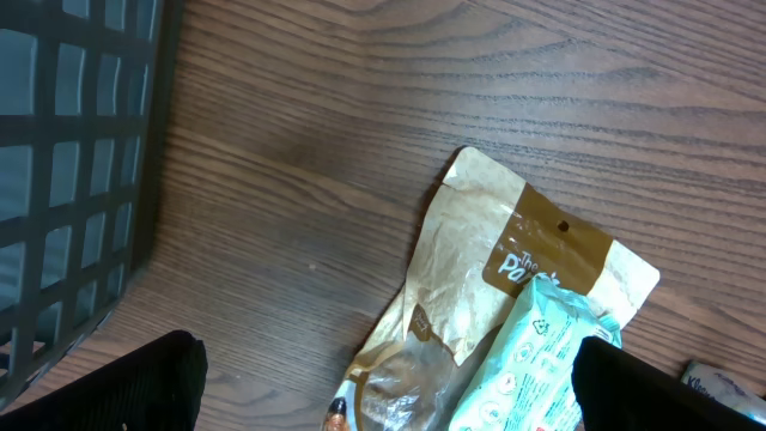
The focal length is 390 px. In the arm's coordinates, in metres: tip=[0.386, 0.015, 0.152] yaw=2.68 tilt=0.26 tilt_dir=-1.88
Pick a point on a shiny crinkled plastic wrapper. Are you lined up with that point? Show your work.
Shiny crinkled plastic wrapper: at (498, 238)
Spot straight below the gripper: (393, 221)
Error right in the picture ≈ 0.060 m
Error up in the picture ≈ -0.004 m
Picture right, in the arm's axes = (cos(yaw), sin(yaw)) = (cos(2.68), sin(2.68)) = (-0.895, 0.445)
Picture up, in the arm's axes = (-sin(yaw), cos(yaw)) = (-0.445, -0.895)
Move = error right * picture right + error up * picture up = 0.060 * (-0.895, 0.445) + (-0.004) * (-0.445, -0.895) = (-0.052, 0.030) m
New position = tip + move = (0.386, 0.015) + (-0.052, 0.030) = (0.334, 0.045) m
Distance to move = sqrt((-0.052)^2 + 0.030^2) = 0.060 m
Lined up (within 0.02 m)? 0.060 >= 0.02, so no
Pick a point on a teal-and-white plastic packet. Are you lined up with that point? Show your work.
Teal-and-white plastic packet: at (517, 399)
Spot straight below the gripper: (393, 221)
Error right in the picture ≈ 0.071 m
Error up in the picture ≈ -0.089 m
Picture right, in the arm's axes = (cos(yaw), sin(yaw)) = (cos(2.68), sin(2.68)) = (-0.895, 0.445)
Picture up, in the arm's axes = (-sin(yaw), cos(yaw)) = (-0.445, -0.895)
Move = error right * picture right + error up * picture up = 0.071 * (-0.895, 0.445) + (-0.089) * (-0.445, -0.895) = (-0.024, 0.111) m
New position = tip + move = (0.386, 0.015) + (-0.024, 0.111) = (0.362, 0.126) m
Distance to move = sqrt((-0.024)^2 + 0.111^2) = 0.114 m
Lined up (within 0.02 m)? 0.114 >= 0.02, so no
